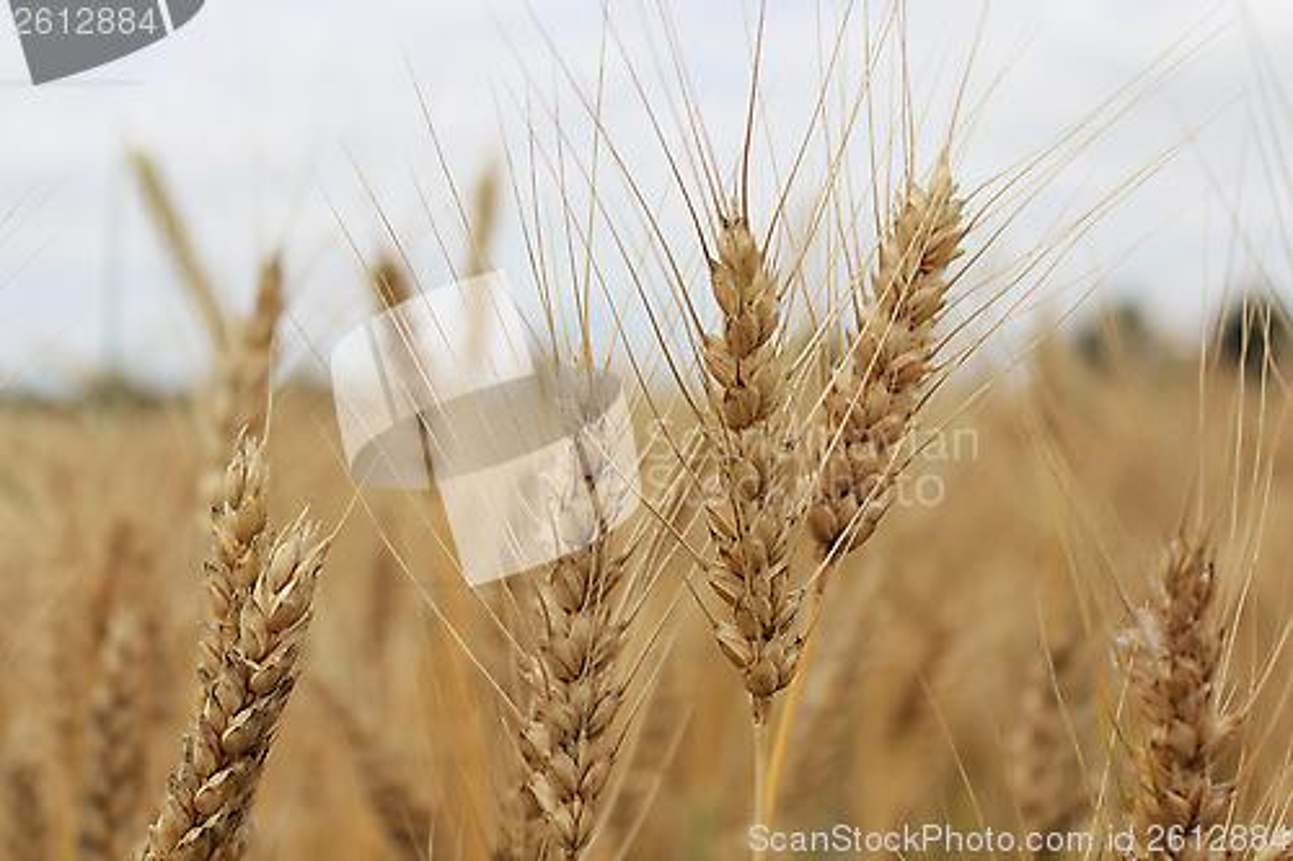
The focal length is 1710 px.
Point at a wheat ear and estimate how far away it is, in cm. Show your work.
Position in the image: (875, 396)
Endpoints: (766, 815), (942, 164)
Size in pixels = √((942 - 766)² + (815 - 164)²) = 674 px
Real size ≈ 12.0 cm
Depth = focal length × real size / size in pixels = 1710 × 12.0 / 674 = 30.4 cm
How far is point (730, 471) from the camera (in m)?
0.289
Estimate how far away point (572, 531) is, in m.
0.290
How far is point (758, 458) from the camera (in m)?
0.289
